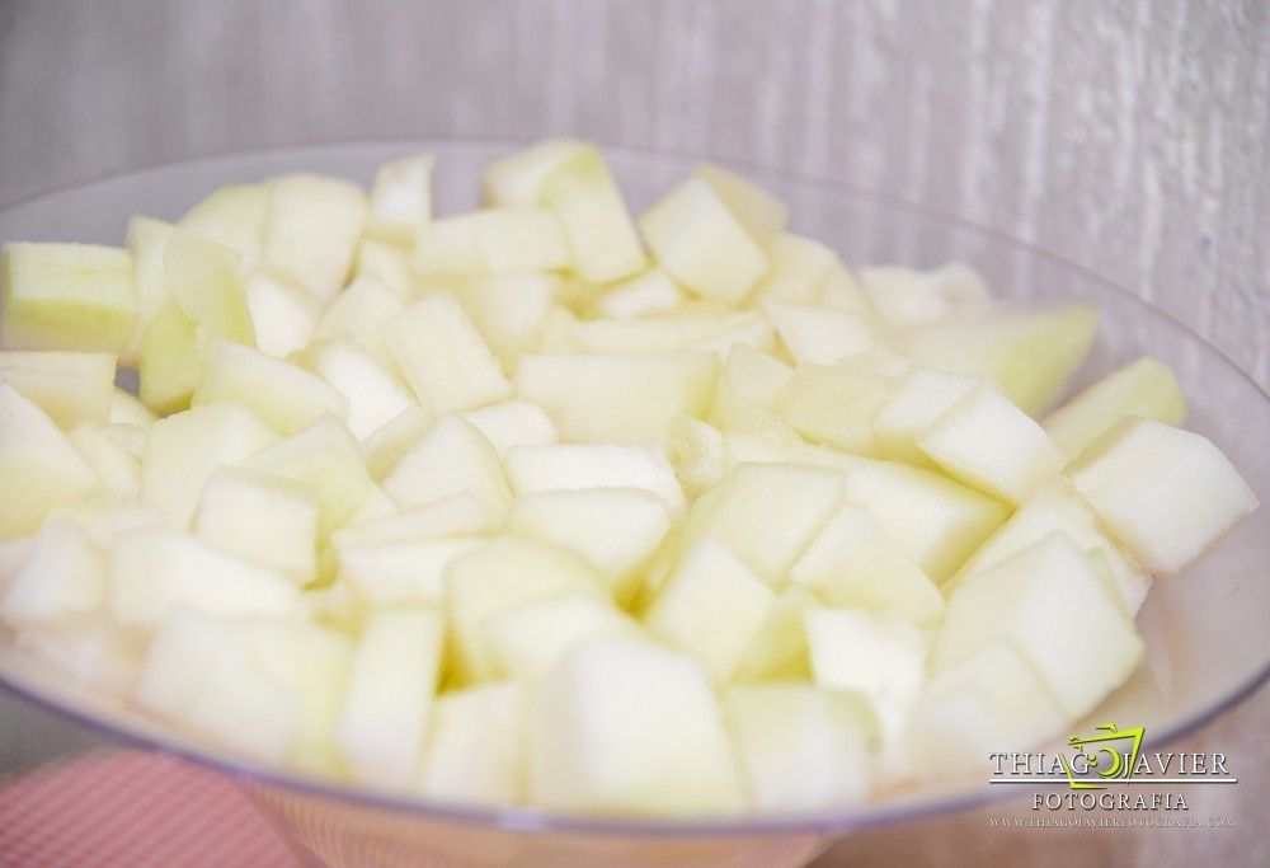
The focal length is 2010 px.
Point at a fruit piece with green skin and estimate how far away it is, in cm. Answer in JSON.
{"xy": [630, 735], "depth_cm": 24.6}
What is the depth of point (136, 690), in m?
0.267
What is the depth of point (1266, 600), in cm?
30.6
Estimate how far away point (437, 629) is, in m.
0.276
